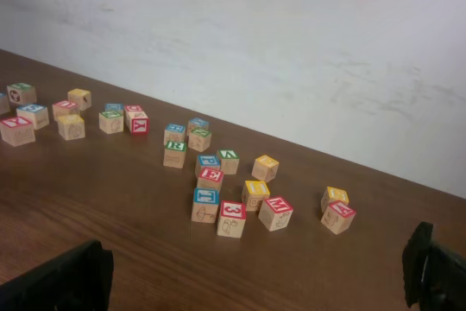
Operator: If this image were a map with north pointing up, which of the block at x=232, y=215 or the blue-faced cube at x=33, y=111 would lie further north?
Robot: the blue-faced cube
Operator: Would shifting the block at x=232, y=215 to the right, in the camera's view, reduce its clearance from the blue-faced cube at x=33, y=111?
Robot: no
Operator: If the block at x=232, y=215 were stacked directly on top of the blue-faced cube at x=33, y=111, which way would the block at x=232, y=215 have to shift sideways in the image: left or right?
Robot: left
